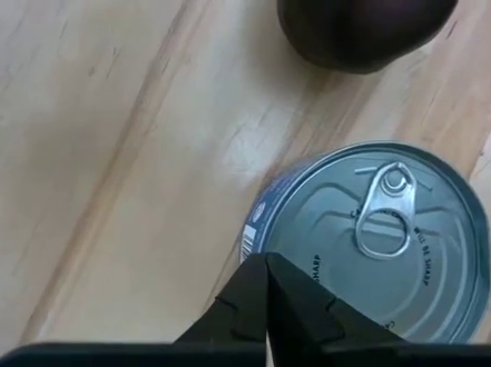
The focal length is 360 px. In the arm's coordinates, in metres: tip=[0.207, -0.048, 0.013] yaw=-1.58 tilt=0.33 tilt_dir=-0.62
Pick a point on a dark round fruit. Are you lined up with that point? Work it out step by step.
Dark round fruit: pixel (349, 35)
Spot straight below the gripper: (244, 246)
Offset right in the image ≈ 0.022 m
Offset up in the image ≈ 0.068 m
Image right, in the arm's axes = (cos(yaw), sin(yaw)) = (cos(-1.58), sin(-1.58)) = (-0.009, -1.000)
Image up, in the arm's axes = (-sin(yaw), cos(yaw)) = (1.000, -0.009)
Move = offset right * image right + offset up * image up = 0.022 * (-0.009, -1.000) + 0.068 * (1.000, -0.009) = (0.068, -0.023) m
Target = tip + move = (0.207, -0.048) + (0.068, -0.023) = (0.275, -0.071) m
Distance to move = sqrt(0.068^2 + (-0.023)^2) = 0.072 m
Lined up (within 0.02 m)? 0.072 >= 0.02, so no
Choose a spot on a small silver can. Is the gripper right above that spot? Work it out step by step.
Small silver can: pixel (369, 212)
Spot straight below the gripper: (244, 246)
Offset right in the image ≈ 0.037 m
Offset up in the image ≈ 0.015 m
Image right, in the arm's axes = (cos(yaw), sin(yaw)) = (cos(-1.58), sin(-1.58)) = (-0.009, -1.000)
Image up, in the arm's axes = (-sin(yaw), cos(yaw)) = (1.000, -0.009)
Move = offset right * image right + offset up * image up = 0.037 * (-0.009, -1.000) + 0.015 * (1.000, -0.009) = (0.015, -0.037) m
Target = tip + move = (0.207, -0.048) + (0.015, -0.037) = (0.222, -0.085) m
Distance to move = sqrt(0.015^2 + (-0.037)^2) = 0.040 m
Lined up (within 0.02 m)? 0.040 >= 0.02, so no
